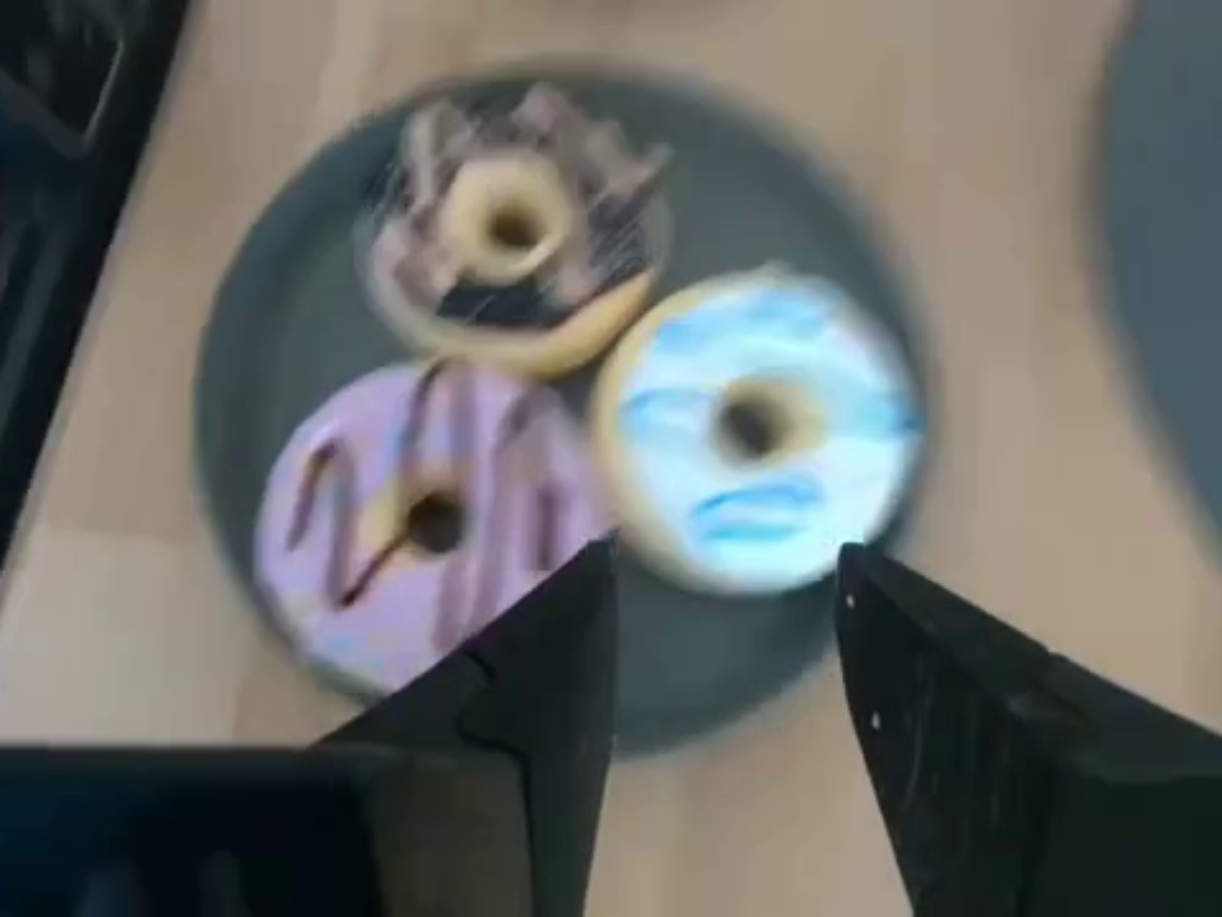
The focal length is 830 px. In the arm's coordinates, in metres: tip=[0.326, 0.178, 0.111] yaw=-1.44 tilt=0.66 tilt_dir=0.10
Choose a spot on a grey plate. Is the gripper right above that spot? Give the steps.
Grey plate: pixel (714, 650)
Where the gripper would land: (686, 659)
Gap right in the image: about 0.007 m
Gap up in the image: about 0.002 m
Image right, in the arm's axes = (cos(yaw), sin(yaw)) = (cos(-1.44), sin(-1.44)) = (0.130, -0.991)
Image up, in the arm's axes = (-sin(yaw), cos(yaw)) = (0.991, 0.130)
Move = gap right * image right + gap up * image up = 0.007 * (0.130, -0.991) + 0.002 * (0.991, 0.130) = (0.003, -0.007) m
Goal = tip + move = (0.326, 0.178) + (0.003, -0.007) = (0.329, 0.171) m
Distance to move = sqrt(0.003^2 + (-0.007)^2) = 0.008 m
Lined up (within 0.02 m)? 0.008 < 0.02, so yes
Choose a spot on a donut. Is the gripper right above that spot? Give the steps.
Donut: pixel (431, 508)
Where the gripper would land: (686, 659)
Gap right in the image: about -0.063 m
Gap up in the image: about 0.034 m
Image right, in the arm's axes = (cos(yaw), sin(yaw)) = (cos(-1.44), sin(-1.44)) = (0.130, -0.991)
Image up, in the arm's axes = (-sin(yaw), cos(yaw)) = (0.991, 0.130)
Move = gap right * image right + gap up * image up = -0.063 * (0.130, -0.991) + 0.034 * (0.991, 0.130) = (0.026, 0.067) m
Goal = tip + move = (0.326, 0.178) + (0.026, 0.067) = (0.352, 0.245) m
Distance to move = sqrt(0.026^2 + 0.067^2) = 0.072 m
Lined up (within 0.02 m)? 0.072 >= 0.02, so no
